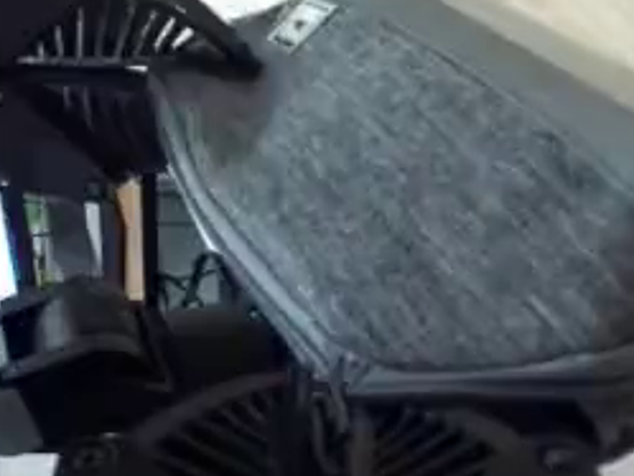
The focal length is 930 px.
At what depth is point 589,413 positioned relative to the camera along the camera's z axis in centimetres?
19.7

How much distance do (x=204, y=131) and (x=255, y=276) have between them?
6.7 cm

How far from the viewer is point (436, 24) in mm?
274

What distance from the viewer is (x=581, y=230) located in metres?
0.202

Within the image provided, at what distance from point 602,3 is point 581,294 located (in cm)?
8.7

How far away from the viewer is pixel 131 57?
31.8cm

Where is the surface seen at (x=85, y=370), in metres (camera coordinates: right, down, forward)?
(-0.121, 0.069, 0.482)

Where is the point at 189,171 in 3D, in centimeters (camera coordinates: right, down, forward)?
(-3.5, -1.8, 25.8)

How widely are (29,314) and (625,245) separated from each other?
383 mm

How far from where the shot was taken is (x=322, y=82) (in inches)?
10.59

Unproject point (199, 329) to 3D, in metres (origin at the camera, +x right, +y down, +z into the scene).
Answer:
(-0.067, 0.053, 0.534)

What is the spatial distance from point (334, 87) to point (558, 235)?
8.5cm

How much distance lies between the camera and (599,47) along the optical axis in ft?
0.818

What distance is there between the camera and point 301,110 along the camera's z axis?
26.2cm

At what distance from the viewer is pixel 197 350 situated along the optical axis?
52.8 cm

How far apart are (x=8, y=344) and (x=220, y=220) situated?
30.4 cm

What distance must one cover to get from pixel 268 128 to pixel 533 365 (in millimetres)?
107

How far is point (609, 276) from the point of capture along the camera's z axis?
20.1 cm
